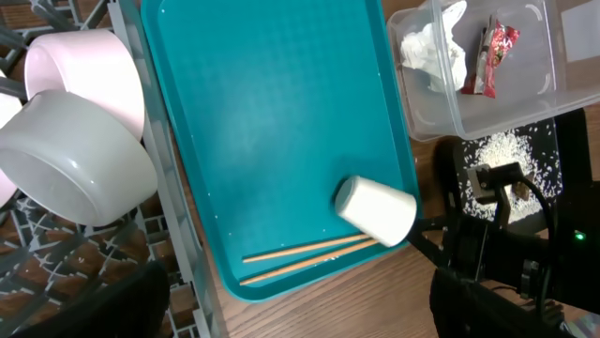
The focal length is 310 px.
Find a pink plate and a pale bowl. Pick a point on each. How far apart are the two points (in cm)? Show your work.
Pink plate: pixel (89, 66), depth: about 23.1 cm
Pale bowl: pixel (75, 156), depth: about 20.8 cm
Offset across the image: about 7.0 cm
Depth offset = 23.1 - 20.8 = 2.3 cm
Distance = sqrt(offset across the image^2 + depth offset^2) = sqrt(7.0^2 + 2.3^2) = 7.4 cm
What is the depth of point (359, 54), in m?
0.426
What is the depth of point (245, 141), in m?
0.391
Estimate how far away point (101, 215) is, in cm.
23.5
